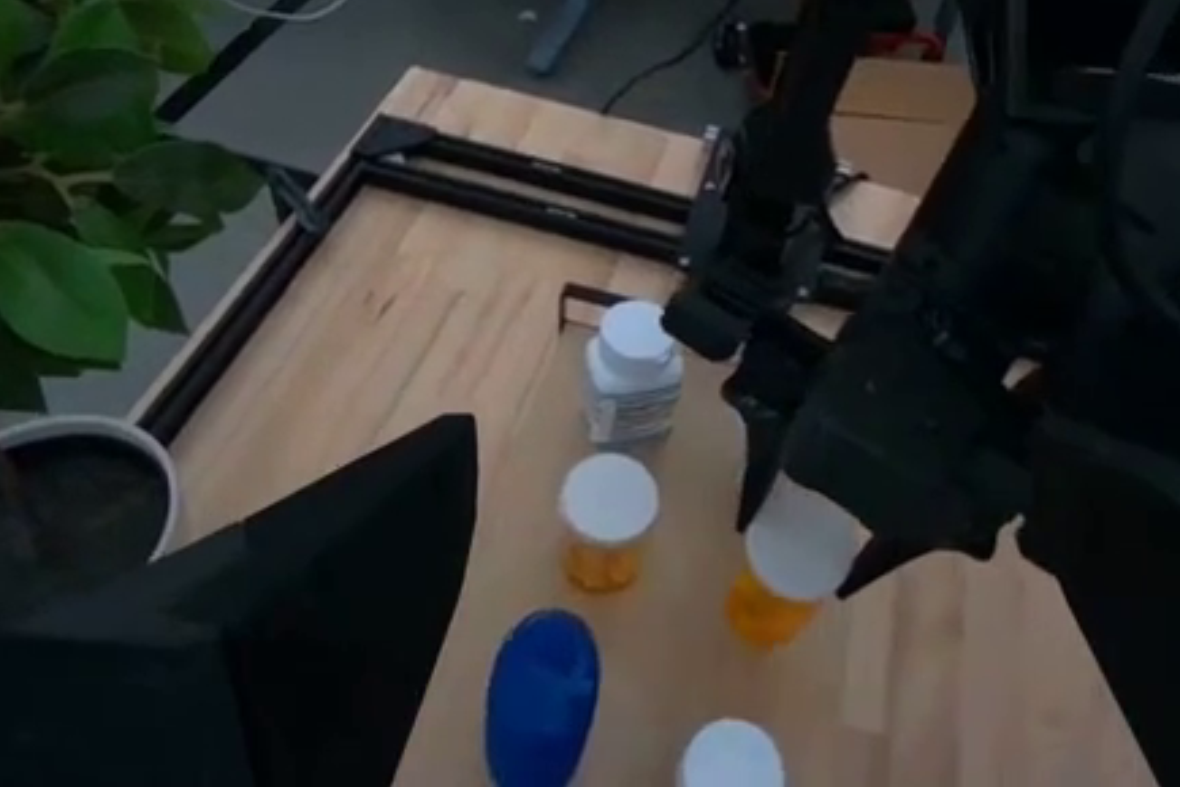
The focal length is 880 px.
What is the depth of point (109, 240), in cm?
26.1
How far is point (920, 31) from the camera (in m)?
2.44
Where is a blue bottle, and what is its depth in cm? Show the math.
Pixel: (543, 682)
Edge pixels: (486, 701), (595, 701)
Apparent size = 595 - 486 = 109 px
Real size ~ 4.0 cm
Distance from the camera = focal length * real size / apparent size = 880 * 4.0 / 109 = 32.3 cm
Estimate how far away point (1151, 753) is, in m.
0.09
